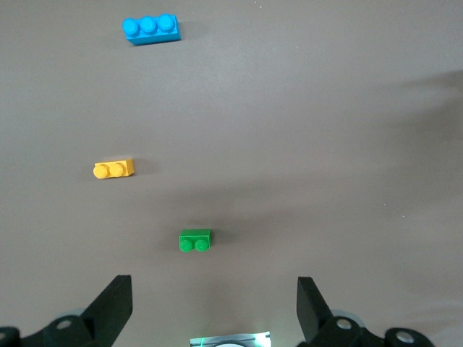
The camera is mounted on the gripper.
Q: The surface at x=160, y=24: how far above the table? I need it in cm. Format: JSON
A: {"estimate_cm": 4.3}
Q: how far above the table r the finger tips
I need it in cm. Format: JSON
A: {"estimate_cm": 43.5}
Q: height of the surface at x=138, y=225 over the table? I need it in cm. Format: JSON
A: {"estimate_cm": 0.0}
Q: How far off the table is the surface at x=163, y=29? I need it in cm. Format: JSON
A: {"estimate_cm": 4.2}
